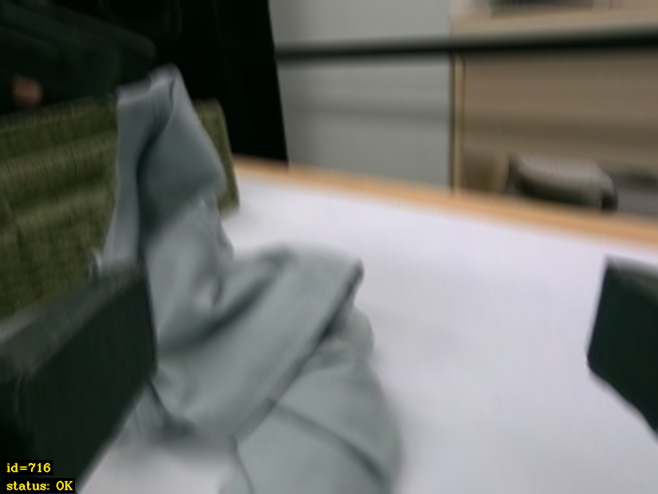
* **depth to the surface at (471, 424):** 0.23 metres
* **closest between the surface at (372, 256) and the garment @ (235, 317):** the garment @ (235, 317)
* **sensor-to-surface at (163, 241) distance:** 0.24 metres
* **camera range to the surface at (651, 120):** 1.13 metres
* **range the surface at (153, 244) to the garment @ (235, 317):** 0.06 metres
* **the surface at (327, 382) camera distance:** 0.23 metres
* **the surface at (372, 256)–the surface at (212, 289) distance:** 0.18 metres
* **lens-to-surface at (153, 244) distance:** 0.24 metres
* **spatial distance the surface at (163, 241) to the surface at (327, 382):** 0.11 metres
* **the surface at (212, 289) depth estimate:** 0.25 metres
